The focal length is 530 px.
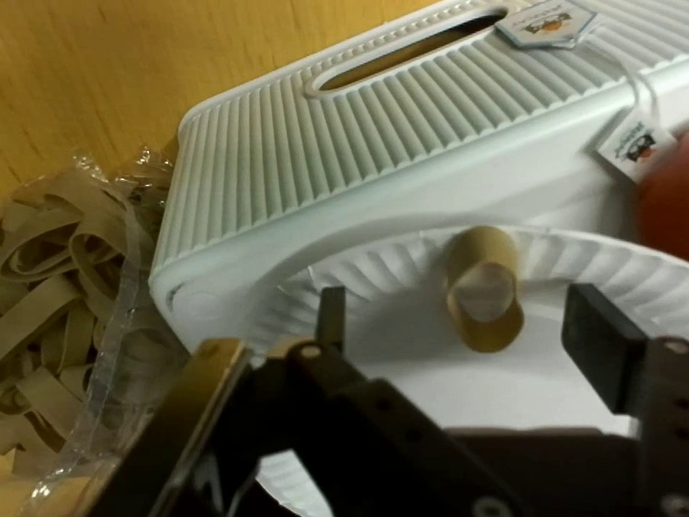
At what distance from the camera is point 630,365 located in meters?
0.128

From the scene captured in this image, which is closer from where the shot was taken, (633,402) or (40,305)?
(633,402)

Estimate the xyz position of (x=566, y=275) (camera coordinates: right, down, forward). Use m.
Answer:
(0.071, 0.005, 0.165)

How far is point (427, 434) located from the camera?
87mm

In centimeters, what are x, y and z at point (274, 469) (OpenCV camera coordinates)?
(-3.4, 10.2, 25.6)

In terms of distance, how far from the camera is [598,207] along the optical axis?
196mm

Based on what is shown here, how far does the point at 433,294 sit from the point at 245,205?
3.15 inches

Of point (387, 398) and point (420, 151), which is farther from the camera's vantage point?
point (420, 151)

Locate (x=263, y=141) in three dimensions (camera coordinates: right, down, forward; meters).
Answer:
(-0.037, -0.054, 0.246)

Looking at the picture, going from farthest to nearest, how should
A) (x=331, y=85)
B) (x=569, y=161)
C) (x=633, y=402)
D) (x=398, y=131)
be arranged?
1. (x=331, y=85)
2. (x=398, y=131)
3. (x=569, y=161)
4. (x=633, y=402)

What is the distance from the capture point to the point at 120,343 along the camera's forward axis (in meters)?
0.216

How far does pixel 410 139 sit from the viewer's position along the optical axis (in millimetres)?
196

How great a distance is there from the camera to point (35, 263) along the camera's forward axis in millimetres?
232

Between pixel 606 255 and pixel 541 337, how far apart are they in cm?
5.8

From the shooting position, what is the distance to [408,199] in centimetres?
18.6

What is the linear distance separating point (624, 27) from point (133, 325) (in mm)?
225

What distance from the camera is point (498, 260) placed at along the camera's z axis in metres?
0.157

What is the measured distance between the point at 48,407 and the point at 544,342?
0.224 metres

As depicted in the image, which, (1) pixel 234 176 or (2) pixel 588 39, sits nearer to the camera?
(2) pixel 588 39

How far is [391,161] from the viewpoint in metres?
0.189

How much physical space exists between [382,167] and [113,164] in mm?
220

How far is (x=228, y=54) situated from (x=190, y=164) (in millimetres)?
88

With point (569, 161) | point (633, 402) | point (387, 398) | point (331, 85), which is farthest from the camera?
point (331, 85)
